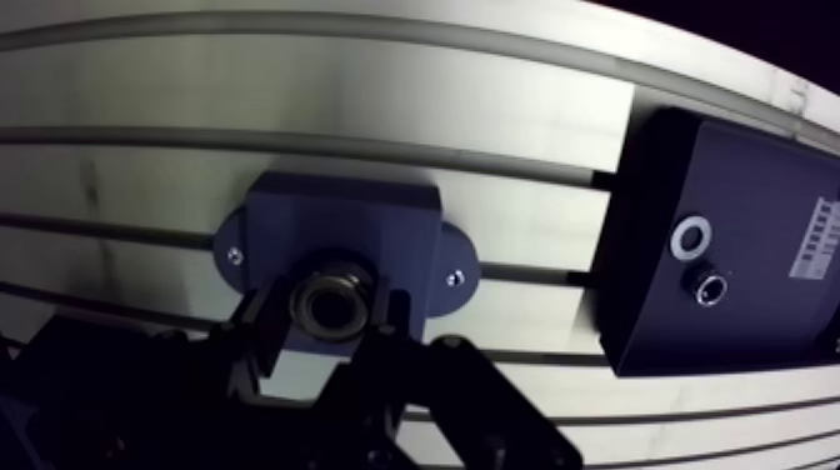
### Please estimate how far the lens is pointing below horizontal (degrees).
64 deg

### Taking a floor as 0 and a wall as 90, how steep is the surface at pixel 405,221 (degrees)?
4 deg

